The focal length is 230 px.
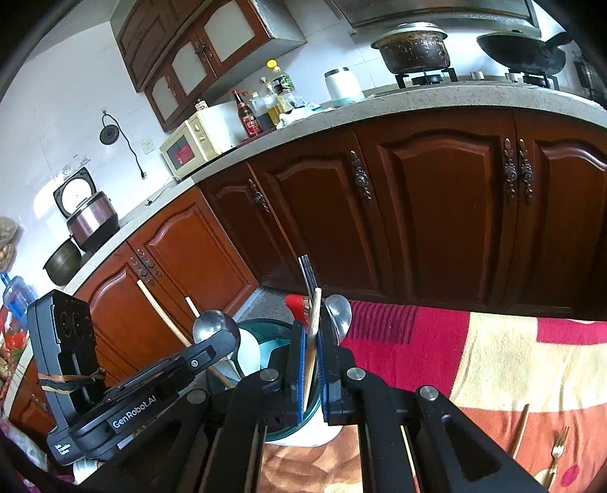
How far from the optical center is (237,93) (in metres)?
0.837

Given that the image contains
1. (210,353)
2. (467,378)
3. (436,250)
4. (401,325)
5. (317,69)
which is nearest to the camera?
(210,353)

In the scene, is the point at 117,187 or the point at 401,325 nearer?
the point at 401,325

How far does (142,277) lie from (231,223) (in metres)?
0.484

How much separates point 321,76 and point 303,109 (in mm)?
403

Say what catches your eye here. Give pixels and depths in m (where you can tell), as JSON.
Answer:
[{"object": "wooden stick", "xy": [522, 428]}, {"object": "wooden-handled utensil", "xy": [314, 322], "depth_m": 0.116}, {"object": "fork", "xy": [558, 451]}]

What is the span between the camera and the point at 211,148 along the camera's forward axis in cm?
102.6

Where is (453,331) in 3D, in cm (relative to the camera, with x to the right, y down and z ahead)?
(17.0, 7.2, 22.4)

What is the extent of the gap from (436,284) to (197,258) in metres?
1.014

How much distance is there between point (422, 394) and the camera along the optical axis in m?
0.063

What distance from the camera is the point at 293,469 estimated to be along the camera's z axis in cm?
20.9

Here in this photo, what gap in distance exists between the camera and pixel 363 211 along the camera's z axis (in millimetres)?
665

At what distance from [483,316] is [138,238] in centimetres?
108.5

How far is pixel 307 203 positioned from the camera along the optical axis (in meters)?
0.752

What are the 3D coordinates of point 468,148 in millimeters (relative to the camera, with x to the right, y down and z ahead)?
(365, -271, 379)

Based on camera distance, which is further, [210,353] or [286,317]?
[286,317]

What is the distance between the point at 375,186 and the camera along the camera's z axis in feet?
1.919

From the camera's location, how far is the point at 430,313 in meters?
0.248
